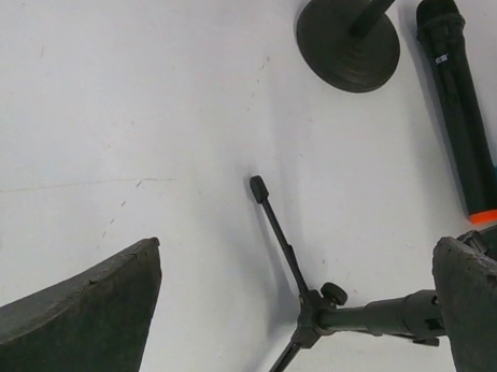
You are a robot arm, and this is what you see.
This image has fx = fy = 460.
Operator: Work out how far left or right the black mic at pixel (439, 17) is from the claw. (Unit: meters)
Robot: Around 0.143 m to the right.
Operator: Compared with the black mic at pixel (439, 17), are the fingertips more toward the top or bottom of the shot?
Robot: The fingertips are nearer the bottom of the shot than the black mic at pixel (439, 17).
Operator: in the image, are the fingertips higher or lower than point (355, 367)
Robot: The fingertips are higher in the image.
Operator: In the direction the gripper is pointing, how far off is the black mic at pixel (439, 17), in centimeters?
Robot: Approximately 35.8 cm.
